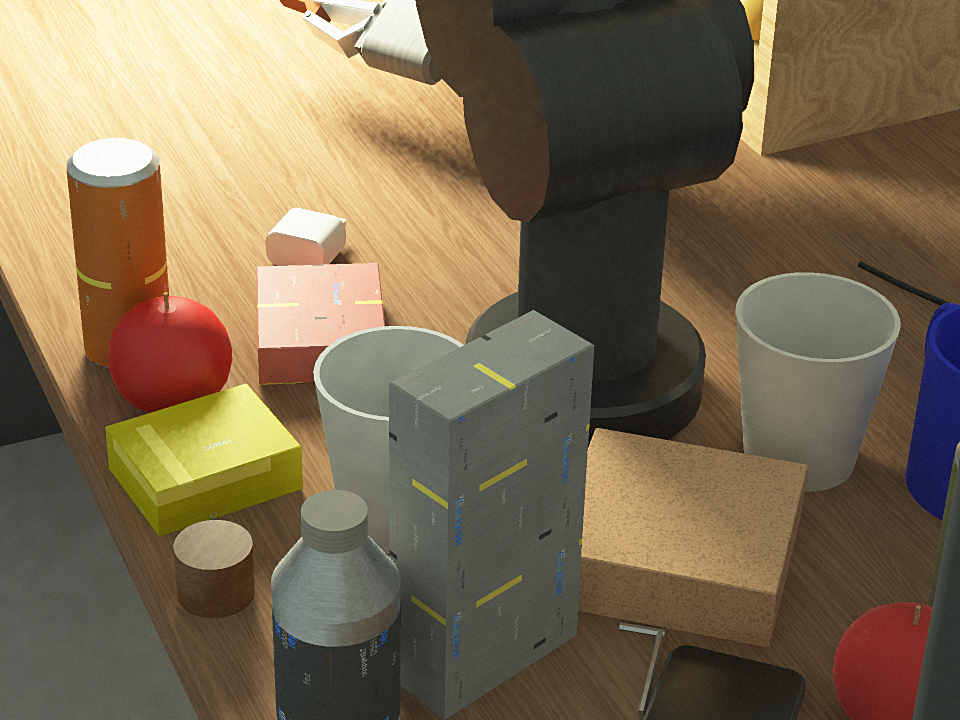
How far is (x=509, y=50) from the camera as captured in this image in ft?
3.70

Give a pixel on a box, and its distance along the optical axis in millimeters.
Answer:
[488,507], 999 millimeters

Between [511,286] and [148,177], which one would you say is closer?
[148,177]

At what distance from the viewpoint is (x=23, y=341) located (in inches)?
53.25

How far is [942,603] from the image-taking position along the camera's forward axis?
0.67 m

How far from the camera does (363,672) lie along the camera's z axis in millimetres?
987

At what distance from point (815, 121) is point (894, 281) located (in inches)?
7.57

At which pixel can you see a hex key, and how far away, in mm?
[652,661], 1085 mm

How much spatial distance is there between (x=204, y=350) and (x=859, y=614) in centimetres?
39.2

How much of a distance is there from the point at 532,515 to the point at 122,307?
0.35m

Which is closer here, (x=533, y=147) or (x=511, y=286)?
(x=533, y=147)

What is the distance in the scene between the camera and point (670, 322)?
128.5 centimetres

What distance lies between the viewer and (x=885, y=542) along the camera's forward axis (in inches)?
46.19

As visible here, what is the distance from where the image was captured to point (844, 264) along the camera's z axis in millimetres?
1411

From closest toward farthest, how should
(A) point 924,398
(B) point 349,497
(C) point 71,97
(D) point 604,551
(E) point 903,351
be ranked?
(B) point 349,497, (D) point 604,551, (A) point 924,398, (E) point 903,351, (C) point 71,97

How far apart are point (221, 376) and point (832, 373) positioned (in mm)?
347

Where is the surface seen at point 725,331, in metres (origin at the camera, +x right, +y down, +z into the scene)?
(0.153, -0.018, 1.342)

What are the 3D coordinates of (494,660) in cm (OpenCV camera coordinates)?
(0.7, 14.8, 105.9)

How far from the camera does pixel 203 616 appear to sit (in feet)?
3.64
